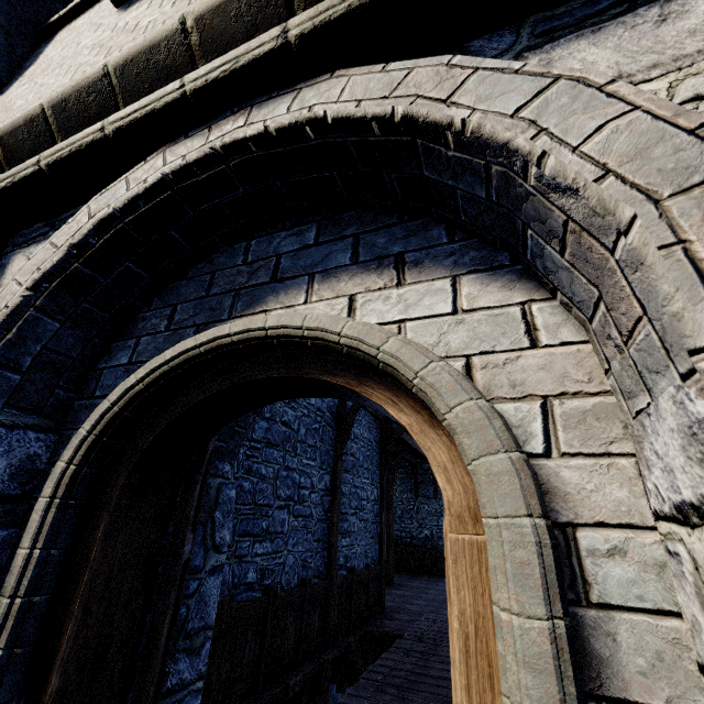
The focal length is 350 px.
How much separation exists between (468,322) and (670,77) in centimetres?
93

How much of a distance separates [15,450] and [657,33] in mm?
3299

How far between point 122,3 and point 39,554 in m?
4.16

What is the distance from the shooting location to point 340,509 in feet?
24.5

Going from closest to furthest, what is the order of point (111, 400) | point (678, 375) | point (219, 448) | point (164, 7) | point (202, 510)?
point (678, 375) → point (111, 400) → point (164, 7) → point (202, 510) → point (219, 448)

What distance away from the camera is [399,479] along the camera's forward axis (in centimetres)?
1836

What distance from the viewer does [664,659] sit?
83 cm

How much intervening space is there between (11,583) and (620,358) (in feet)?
8.27

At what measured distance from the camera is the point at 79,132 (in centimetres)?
224

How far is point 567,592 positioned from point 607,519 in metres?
0.23

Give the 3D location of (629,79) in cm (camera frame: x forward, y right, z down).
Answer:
(111, 87, -86)

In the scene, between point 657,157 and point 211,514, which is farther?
point 211,514

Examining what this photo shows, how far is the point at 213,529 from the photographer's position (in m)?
3.09

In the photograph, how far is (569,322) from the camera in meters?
1.24

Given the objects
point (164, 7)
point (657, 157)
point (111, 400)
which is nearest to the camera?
point (657, 157)

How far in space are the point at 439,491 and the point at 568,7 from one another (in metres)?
18.4

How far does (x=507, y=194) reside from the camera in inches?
46.7

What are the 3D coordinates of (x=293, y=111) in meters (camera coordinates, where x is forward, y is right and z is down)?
(1.54, -0.26, -1.05)

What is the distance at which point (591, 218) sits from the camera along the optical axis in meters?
0.88

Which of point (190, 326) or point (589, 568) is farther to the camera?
point (190, 326)

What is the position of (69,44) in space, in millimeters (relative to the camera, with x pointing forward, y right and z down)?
(3195, -2561, -2791)

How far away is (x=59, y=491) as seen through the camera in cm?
172

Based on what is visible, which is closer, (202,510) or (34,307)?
(34,307)
